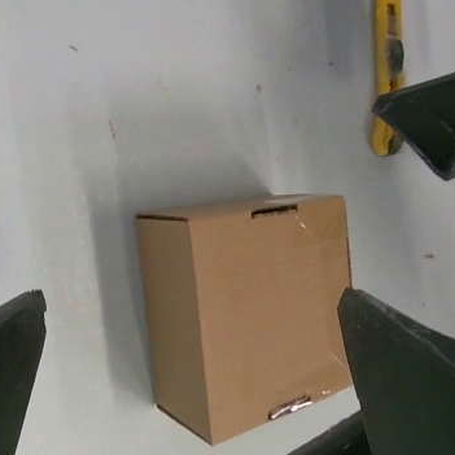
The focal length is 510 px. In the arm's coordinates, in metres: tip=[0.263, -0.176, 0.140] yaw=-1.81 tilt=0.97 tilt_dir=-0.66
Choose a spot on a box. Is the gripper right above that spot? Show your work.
Box: at (248, 278)
Where the gripper would land: (63, 258)
Offset right in the picture: about 0.074 m
Offset up in the picture: about -0.010 m
Picture right, in the arm's axes = (cos(yaw), sin(yaw)) = (cos(-1.81), sin(-1.81)) = (-0.237, -0.972)
Picture up, in the arm's axes = (-sin(yaw), cos(yaw)) = (0.972, -0.237)
Move = offset right * picture right + offset up * picture up = 0.074 * (-0.237, -0.972) + (-0.010) * (0.972, -0.237) = (-0.027, -0.070) m
Goal = tip + move = (0.263, -0.176) + (-0.027, -0.070) = (0.236, -0.246) m
Distance to move = sqrt((-0.027)^2 + (-0.070)^2) = 0.075 m
Lined up (within 0.02 m)? 0.075 >= 0.02, so no
